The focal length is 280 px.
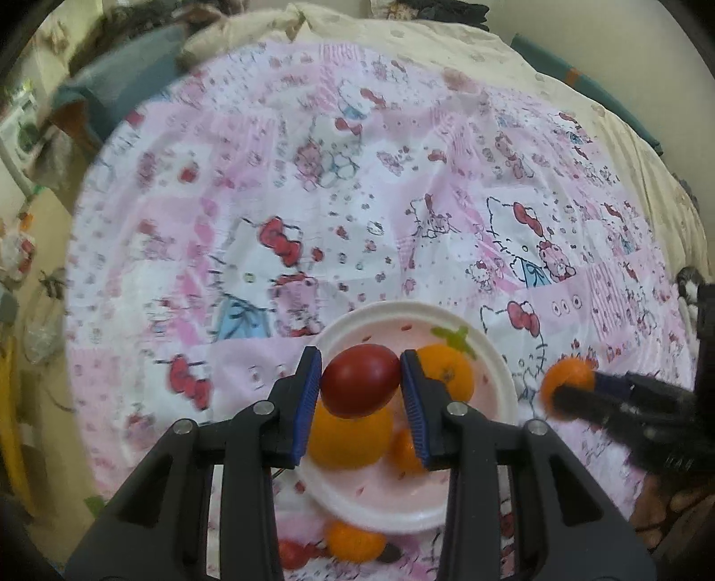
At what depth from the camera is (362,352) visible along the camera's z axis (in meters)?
0.118

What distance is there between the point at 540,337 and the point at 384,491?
21.7 cm

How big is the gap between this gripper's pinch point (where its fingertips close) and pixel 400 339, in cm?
11.9

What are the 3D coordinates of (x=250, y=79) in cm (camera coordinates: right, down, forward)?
(-19.1, -36.4, 35.5)

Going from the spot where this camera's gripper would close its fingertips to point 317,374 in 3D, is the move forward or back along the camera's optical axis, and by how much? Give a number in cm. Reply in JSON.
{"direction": "back", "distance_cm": 2.1}

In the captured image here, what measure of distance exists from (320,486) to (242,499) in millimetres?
150

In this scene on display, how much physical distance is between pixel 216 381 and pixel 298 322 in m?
0.087

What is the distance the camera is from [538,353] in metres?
0.239

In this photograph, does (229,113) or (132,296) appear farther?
(229,113)

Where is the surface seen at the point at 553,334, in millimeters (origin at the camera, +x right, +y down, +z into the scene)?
(217, 53, 249)

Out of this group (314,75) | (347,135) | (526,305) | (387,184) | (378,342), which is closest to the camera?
(378,342)

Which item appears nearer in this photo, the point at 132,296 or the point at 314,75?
the point at 132,296

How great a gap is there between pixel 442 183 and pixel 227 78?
0.389 m

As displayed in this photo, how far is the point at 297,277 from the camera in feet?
0.806

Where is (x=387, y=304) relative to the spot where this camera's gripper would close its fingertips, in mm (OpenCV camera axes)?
(25, -19, 108)

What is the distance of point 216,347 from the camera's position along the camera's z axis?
20.1 cm

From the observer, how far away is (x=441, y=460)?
0.062 metres

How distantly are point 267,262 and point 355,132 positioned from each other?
0.224 m

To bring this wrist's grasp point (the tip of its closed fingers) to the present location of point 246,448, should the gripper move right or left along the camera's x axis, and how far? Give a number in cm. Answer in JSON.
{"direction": "left", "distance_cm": 2.9}

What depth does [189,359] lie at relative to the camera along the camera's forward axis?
190mm

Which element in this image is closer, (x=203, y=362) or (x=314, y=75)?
(x=203, y=362)

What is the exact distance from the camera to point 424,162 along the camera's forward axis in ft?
1.078

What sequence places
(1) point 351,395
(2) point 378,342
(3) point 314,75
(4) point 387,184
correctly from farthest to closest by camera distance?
1. (3) point 314,75
2. (4) point 387,184
3. (2) point 378,342
4. (1) point 351,395

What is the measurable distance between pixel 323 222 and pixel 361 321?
109mm

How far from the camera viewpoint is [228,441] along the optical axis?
6.0 cm

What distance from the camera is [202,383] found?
185 mm

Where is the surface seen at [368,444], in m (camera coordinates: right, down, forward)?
(0.006, 0.104, 0.161)
